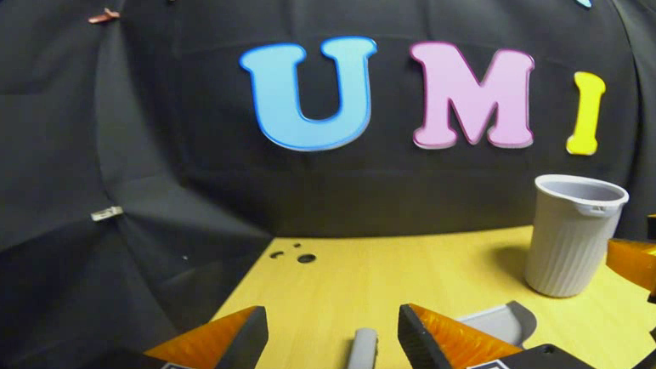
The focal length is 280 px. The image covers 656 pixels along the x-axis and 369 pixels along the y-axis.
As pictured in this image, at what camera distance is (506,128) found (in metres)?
0.545

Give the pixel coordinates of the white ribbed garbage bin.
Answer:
(571,235)

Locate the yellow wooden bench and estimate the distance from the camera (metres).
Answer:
(399, 273), 0.602 metres

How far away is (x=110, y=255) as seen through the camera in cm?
52.5

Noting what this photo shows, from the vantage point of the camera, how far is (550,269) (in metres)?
0.374

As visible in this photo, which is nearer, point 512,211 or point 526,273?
point 526,273

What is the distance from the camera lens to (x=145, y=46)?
1.859 feet

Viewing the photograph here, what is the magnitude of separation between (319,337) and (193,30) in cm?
85.8

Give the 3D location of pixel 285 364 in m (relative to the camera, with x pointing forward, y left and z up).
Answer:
(0.349, 0.071, -0.333)

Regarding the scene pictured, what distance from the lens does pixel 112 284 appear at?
0.506 meters

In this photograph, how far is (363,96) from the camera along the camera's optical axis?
579 mm

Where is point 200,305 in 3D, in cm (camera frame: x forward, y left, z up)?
(72.5, 41.3, -44.0)

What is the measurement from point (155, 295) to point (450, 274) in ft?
2.693

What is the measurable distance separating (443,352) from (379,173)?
0.582m

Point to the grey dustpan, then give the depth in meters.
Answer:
(497,320), 0.367 meters

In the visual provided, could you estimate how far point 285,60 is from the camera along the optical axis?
0.564m

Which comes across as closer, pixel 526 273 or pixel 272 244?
pixel 526 273

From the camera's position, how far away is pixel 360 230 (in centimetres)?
73.0

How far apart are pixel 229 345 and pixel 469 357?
0.337 feet
